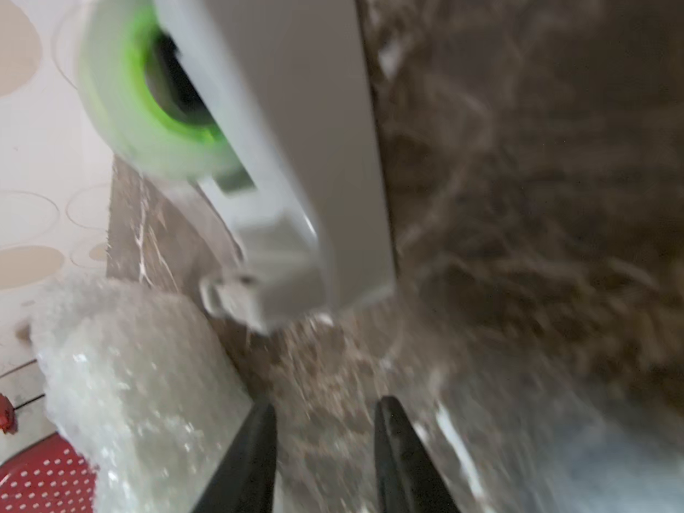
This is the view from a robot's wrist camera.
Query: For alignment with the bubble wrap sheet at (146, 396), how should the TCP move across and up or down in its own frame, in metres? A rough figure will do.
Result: left by 0.08 metres; down by 0.06 metres
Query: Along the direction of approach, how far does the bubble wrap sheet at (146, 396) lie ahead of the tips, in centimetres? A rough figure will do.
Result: 5 centimetres
